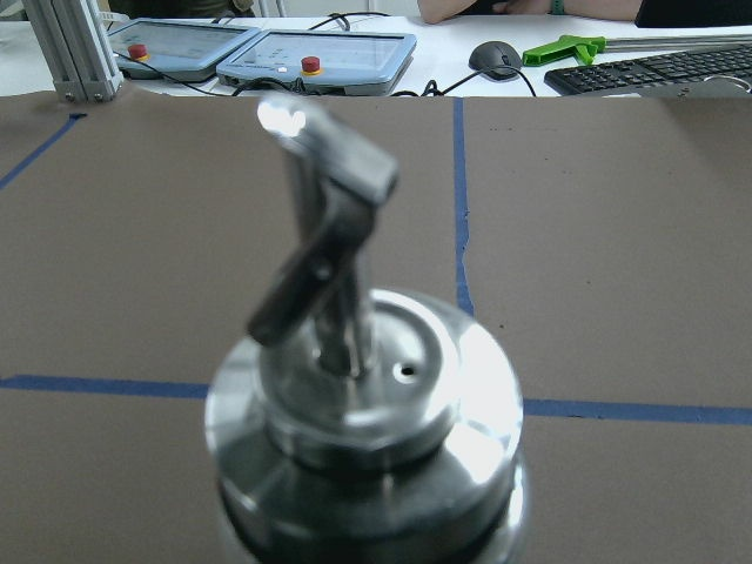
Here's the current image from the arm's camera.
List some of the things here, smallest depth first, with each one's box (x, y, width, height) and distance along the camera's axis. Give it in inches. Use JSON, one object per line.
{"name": "silver metal pump dispenser", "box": [206, 94, 323, 470], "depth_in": 5.1}
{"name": "black keyboard", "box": [545, 45, 207, 50], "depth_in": 33.9}
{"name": "black computer mouse", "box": [469, 41, 53, 39], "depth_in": 35.5}
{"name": "green plastic clamp", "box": [523, 35, 83, 31], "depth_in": 36.6}

